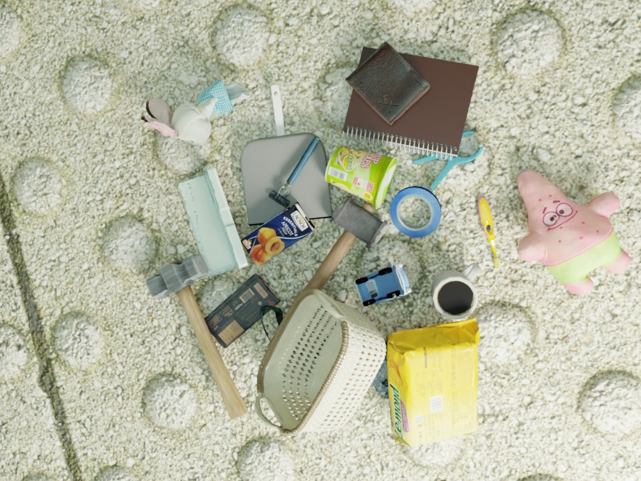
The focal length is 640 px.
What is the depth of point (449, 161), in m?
1.145
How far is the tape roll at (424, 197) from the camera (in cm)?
116.9
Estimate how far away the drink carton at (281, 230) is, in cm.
120.9
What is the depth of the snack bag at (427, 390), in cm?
112.0
